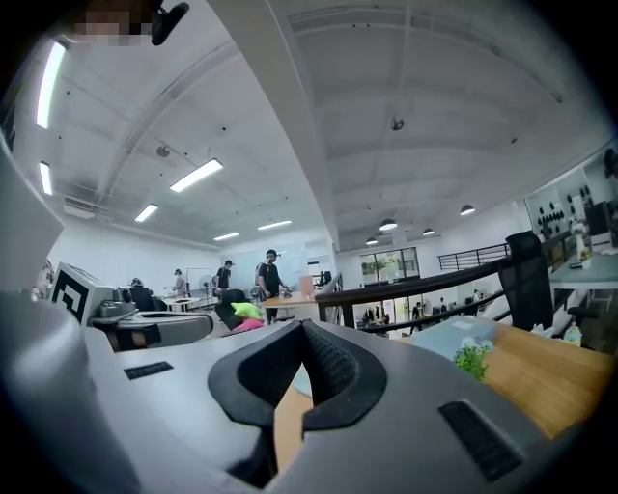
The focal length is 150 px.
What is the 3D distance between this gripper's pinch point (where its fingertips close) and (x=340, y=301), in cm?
72.8

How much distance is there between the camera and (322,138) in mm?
2461

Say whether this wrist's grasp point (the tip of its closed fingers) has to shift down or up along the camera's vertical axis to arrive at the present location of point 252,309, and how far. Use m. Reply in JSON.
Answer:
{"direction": "down", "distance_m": 0.591}

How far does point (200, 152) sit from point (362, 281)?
7.118 m

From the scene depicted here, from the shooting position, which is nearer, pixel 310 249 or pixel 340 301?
pixel 340 301

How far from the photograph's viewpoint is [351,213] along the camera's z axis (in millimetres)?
5738

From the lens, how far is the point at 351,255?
6640 millimetres

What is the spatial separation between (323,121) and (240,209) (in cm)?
399.7

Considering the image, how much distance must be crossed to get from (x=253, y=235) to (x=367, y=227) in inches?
206.55

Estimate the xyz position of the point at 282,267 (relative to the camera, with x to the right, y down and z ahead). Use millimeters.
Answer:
(-896, 710, 5374)

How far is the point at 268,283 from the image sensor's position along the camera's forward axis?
2699 millimetres

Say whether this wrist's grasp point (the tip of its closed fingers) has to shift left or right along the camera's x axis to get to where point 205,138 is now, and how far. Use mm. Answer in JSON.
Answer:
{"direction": "left", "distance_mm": 1840}

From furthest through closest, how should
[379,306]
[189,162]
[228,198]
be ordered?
[379,306] → [228,198] → [189,162]

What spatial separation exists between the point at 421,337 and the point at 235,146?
11.703ft

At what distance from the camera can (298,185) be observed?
13.236 feet

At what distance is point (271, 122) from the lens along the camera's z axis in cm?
199.5

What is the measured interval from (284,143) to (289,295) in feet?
9.530

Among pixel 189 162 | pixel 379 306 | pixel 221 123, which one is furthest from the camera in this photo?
pixel 379 306

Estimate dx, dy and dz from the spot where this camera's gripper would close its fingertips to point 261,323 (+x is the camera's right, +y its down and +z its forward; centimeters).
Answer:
(-45.9, 72.0, 127.0)

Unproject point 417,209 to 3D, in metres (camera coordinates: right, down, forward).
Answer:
(4.728, -1.659, 5.251)

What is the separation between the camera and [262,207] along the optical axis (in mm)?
5029

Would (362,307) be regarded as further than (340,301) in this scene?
Yes

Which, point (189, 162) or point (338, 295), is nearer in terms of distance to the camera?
point (338, 295)

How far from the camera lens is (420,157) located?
2814 mm

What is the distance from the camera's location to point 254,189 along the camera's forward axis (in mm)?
3931

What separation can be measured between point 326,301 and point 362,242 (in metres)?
6.427

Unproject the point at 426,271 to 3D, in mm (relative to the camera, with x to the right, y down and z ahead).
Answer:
(5593, 1069, 5680)
